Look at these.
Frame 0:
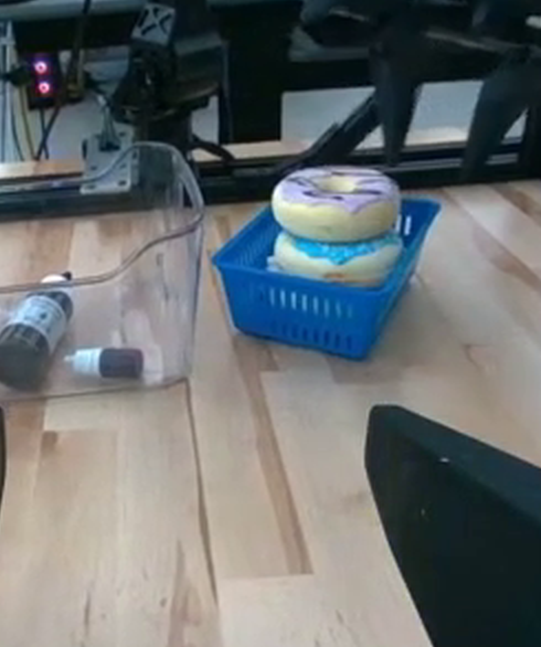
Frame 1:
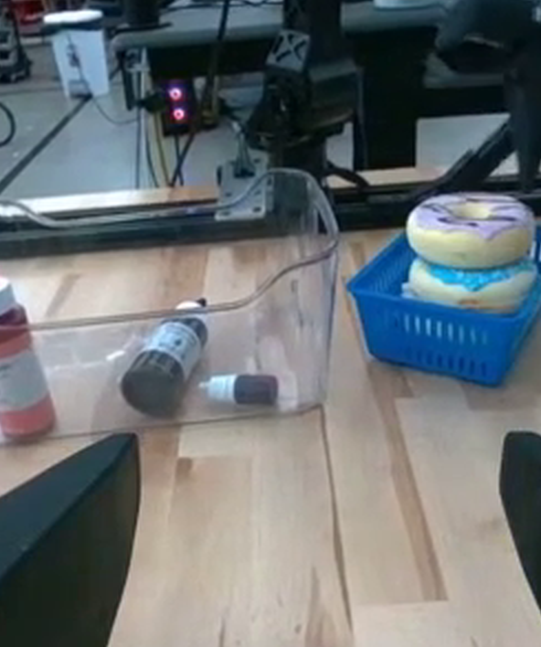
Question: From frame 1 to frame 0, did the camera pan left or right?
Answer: right

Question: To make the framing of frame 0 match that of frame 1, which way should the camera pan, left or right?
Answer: left

